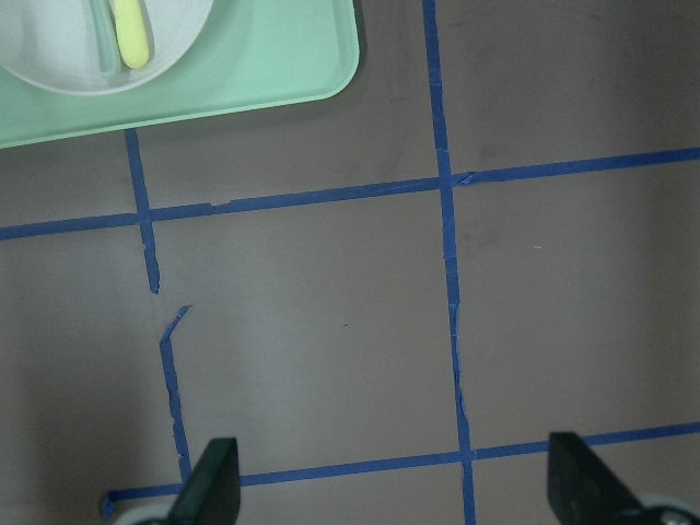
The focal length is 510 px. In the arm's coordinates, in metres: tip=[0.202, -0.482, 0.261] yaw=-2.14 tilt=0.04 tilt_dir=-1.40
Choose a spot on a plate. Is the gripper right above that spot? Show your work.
Plate: pixel (47, 35)
Going straight down, the gripper lands at: (361, 309)
Error right in the image ≈ -0.236 m
Error up in the image ≈ 0.220 m
Image right, in the arm's axes = (cos(yaw), sin(yaw)) = (cos(-2.14), sin(-2.14)) = (-0.539, -0.842)
Image up, in the arm's axes = (-sin(yaw), cos(yaw)) = (0.842, -0.539)
Move = error right × image right + error up × image up = -0.236 × (-0.539, -0.842) + 0.220 × (0.842, -0.539) = (0.312, 0.080) m
New position = tip + move = (0.202, -0.482) + (0.312, 0.080) = (0.514, -0.402) m
Length of the move = √(0.312² + 0.080²) = 0.322 m
Lined up (within 0.02 m)? 0.322 ≥ 0.02, so no
